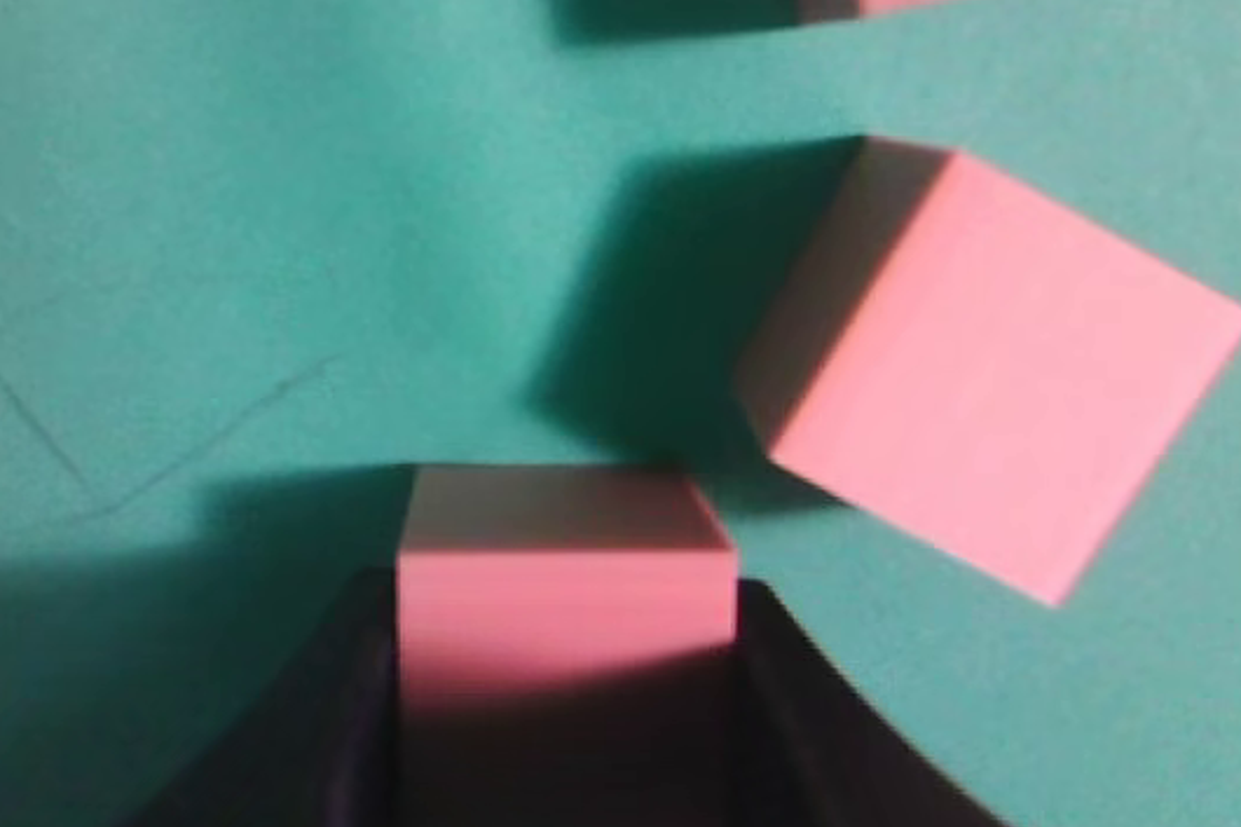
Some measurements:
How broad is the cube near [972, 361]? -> 39 millimeters
